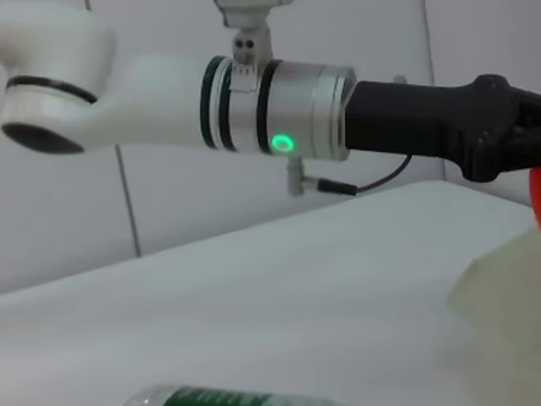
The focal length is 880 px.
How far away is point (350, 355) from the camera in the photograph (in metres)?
0.604

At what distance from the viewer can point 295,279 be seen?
0.768 meters

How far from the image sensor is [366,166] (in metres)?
0.998

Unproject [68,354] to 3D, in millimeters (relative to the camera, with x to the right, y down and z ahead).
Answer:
(-152, 114, 697)

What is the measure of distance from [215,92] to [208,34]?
0.415m

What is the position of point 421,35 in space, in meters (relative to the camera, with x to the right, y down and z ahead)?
(0.171, -0.190, 0.978)

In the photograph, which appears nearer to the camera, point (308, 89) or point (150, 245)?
point (308, 89)

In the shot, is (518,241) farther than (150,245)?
No

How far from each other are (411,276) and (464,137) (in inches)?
11.22

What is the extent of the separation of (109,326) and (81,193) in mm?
208

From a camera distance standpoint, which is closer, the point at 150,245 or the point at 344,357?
the point at 344,357

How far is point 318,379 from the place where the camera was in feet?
1.908

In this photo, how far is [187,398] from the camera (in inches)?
17.68

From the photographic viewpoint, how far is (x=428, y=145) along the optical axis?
47.6 cm

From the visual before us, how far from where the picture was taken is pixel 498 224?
0.814 m

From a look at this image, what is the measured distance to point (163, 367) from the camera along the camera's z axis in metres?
0.643

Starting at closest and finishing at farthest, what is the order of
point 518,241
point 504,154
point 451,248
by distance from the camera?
point 504,154, point 518,241, point 451,248

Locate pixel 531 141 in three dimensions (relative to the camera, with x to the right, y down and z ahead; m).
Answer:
(0.137, -0.032, 0.450)

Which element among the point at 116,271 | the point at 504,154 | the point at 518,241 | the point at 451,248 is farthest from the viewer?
the point at 116,271

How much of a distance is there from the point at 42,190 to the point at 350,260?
317 millimetres

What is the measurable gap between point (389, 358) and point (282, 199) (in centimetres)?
40.4

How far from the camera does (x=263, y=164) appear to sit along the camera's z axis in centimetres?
95.7
